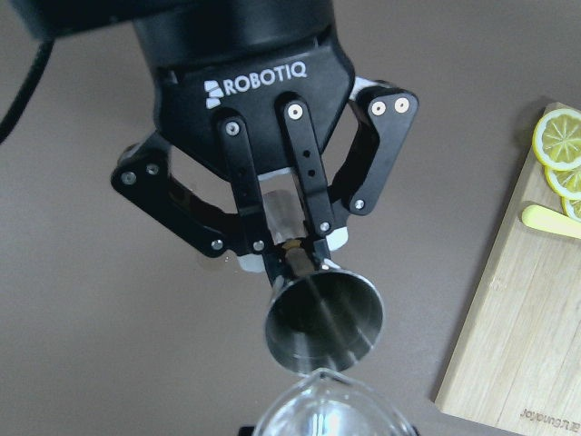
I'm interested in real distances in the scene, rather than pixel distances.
Find the distance between the spot at (329, 242) and the spot at (128, 92).
=> approx 279 mm
From this vantage point, how far off is the spot at (509, 105)?
=> Maybe 412 mm.
Tell me the distance from the viewpoint to the spot at (128, 92).
=> About 383 mm from the camera.
Which one's further back, the spot at (329, 242) or the spot at (555, 66)?
=> Looks like the spot at (555, 66).
From the camera, how far is the spot at (315, 322)?
=> It's roughly 190 mm from the lens.
From the camera's point of view, is the spot at (124, 308) more than 800 mm away? Yes or no?
=> No
What distance separates the spot at (113, 123) from the camera?
=> About 385 mm from the camera.
